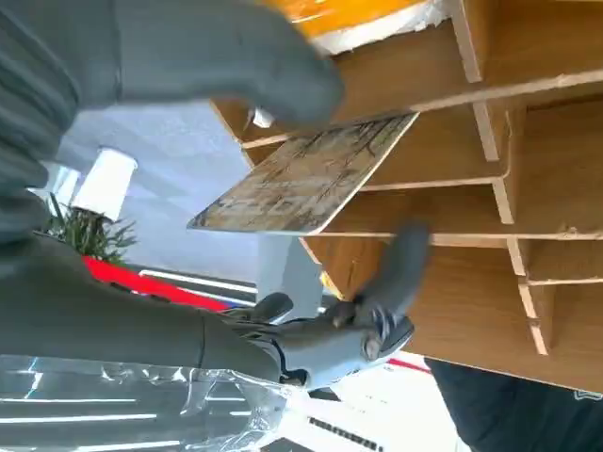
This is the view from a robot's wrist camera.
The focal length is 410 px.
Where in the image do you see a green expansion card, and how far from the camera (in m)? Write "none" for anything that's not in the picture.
none
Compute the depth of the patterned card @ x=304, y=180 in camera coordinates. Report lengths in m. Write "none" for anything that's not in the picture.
0.116 metres.
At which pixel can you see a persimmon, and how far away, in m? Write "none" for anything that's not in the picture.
none
